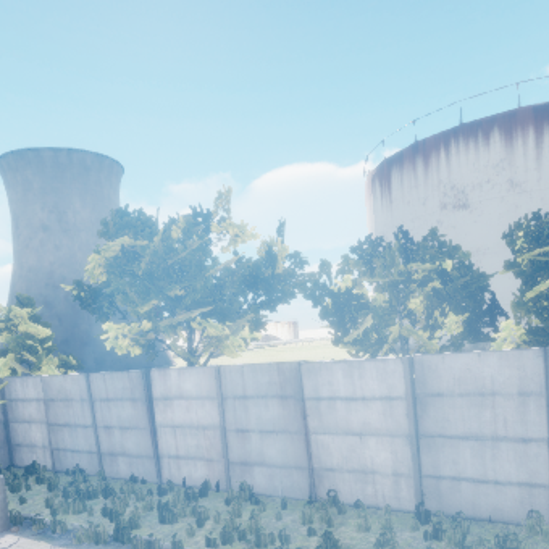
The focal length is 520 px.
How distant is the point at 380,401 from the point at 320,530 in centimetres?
326

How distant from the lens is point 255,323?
62.3ft

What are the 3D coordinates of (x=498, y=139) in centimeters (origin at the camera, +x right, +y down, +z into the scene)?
(2939, -1689, 7065)

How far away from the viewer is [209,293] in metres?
17.6

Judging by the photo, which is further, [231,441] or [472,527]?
[231,441]

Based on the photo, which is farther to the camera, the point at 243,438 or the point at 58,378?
the point at 58,378

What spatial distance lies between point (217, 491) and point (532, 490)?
28.4 ft

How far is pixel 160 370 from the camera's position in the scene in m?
16.1

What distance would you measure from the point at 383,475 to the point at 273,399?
3.59 m

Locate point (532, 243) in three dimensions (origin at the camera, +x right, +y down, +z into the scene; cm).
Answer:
(682, -74, 1371)

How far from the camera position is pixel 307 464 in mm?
12897

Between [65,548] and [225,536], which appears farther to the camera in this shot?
[65,548]

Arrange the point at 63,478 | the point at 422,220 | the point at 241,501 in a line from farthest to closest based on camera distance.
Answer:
the point at 422,220 → the point at 63,478 → the point at 241,501

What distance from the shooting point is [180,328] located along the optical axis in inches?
821

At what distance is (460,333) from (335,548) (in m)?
8.74

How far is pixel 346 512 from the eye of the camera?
11489 mm

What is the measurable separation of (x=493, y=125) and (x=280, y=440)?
68553 millimetres

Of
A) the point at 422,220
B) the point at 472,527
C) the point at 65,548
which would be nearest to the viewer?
the point at 472,527

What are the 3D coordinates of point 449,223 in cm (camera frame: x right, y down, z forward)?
(2474, -655, 7403)

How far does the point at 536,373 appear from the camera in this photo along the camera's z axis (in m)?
10.0

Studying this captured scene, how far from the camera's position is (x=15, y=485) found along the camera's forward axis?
54.5ft

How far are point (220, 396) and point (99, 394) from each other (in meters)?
5.37

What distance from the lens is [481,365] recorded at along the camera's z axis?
1063cm
